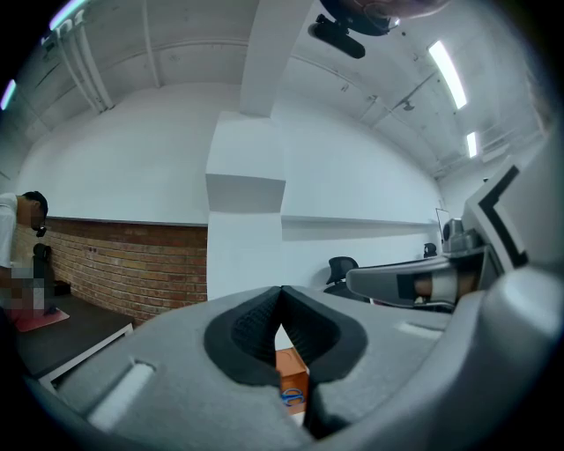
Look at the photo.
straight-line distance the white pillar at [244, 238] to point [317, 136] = 1181 millimeters
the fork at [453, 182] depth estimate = not in frame
